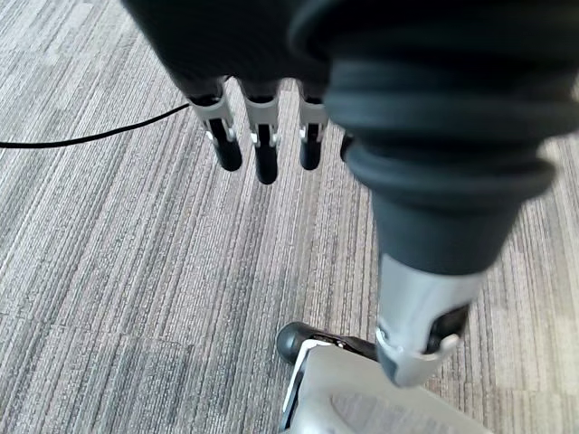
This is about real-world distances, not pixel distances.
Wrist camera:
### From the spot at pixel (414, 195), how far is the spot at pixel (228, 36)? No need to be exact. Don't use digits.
two inches

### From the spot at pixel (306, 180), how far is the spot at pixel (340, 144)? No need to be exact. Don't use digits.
four inches

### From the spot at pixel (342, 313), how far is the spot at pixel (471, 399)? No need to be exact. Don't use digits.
eight inches

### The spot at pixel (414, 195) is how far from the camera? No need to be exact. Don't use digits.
two inches

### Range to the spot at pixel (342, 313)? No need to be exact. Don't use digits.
sixteen inches

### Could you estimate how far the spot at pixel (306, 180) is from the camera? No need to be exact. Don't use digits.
nineteen inches

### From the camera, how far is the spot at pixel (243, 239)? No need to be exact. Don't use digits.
seventeen inches

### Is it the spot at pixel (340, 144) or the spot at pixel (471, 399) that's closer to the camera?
the spot at pixel (471, 399)

